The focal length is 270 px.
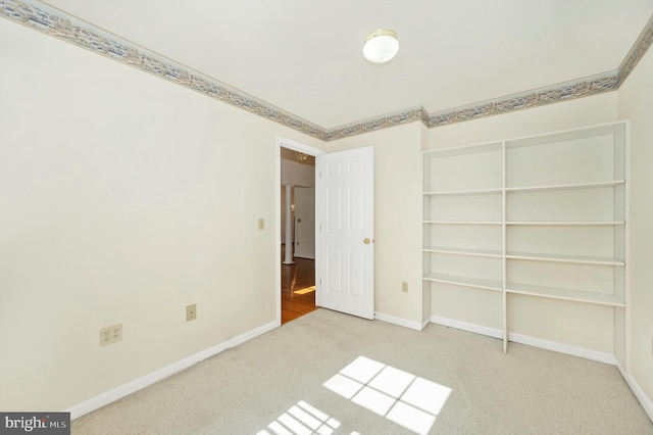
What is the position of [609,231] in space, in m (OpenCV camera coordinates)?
(2.39, 0.12, 2.26)

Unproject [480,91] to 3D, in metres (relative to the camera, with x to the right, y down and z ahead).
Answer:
(1.48, -1.21, 2.57)

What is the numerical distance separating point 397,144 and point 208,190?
2093mm

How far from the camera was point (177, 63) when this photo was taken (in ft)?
6.98

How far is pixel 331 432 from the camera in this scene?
1.55m

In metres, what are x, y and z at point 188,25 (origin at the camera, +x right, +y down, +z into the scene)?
(-0.88, -1.23, 1.71)

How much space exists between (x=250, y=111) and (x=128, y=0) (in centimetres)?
125

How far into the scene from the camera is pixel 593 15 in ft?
5.32

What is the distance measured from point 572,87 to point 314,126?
2599mm

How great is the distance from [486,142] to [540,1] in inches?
50.0

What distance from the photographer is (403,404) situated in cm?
177

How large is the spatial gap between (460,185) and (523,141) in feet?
2.24

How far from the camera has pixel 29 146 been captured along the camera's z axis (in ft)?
4.96

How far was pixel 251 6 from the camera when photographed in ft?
5.08

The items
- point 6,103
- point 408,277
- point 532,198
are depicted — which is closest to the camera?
point 6,103

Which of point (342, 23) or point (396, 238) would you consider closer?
point (342, 23)

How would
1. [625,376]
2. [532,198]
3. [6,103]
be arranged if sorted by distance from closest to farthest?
1. [6,103]
2. [625,376]
3. [532,198]

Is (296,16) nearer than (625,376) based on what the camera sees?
Yes

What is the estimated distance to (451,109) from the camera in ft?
9.78

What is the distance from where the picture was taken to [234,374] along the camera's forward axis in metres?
2.10

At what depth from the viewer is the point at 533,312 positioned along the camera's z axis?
2.57 metres

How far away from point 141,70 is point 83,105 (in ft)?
1.59

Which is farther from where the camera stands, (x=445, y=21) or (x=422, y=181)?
(x=422, y=181)
